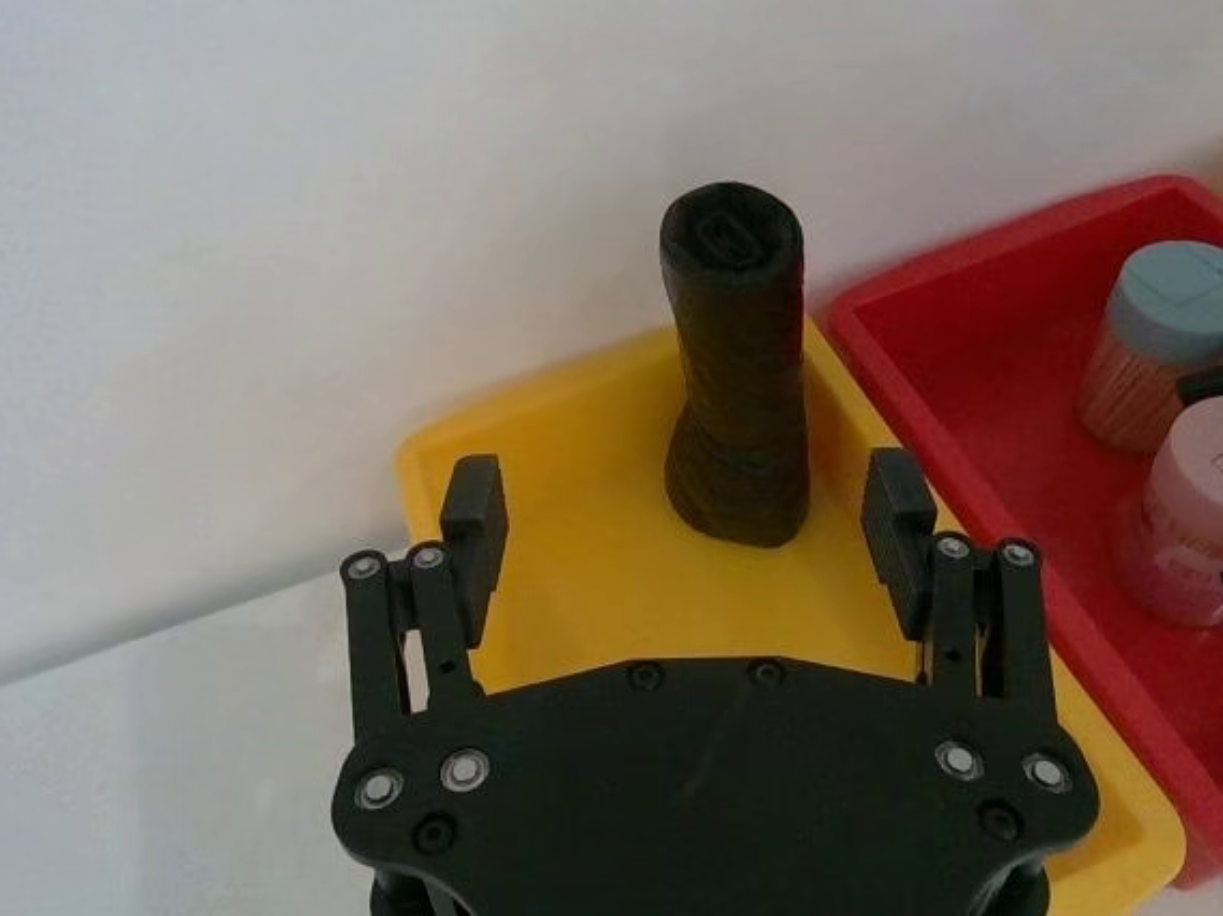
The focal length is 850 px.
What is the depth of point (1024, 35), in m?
0.32
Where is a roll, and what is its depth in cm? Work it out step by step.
Pixel: (736, 379)
Edges: (682, 366), (802, 364)
Span in pixels = √((802 − 682)² + (366 − 364)²) = 120 px
Actual span ≈ 4.0 cm
Depth = focal length × actual span ÷ span in pixels = 850 × 4.0 ÷ 120 = 28.3 cm
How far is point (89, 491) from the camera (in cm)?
34.0
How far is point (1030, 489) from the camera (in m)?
0.37
